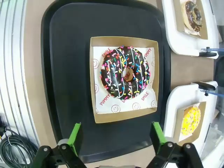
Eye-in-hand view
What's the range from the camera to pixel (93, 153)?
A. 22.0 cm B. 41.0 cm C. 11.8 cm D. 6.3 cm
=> A.
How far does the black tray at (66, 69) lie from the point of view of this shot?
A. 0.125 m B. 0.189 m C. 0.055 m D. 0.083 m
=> B.
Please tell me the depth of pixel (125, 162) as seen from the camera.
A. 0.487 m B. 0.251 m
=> B.
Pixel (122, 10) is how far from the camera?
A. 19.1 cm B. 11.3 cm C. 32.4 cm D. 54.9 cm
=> A.
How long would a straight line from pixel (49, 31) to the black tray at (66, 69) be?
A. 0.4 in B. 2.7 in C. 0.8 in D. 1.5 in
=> B.
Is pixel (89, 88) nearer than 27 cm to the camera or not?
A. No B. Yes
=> B.
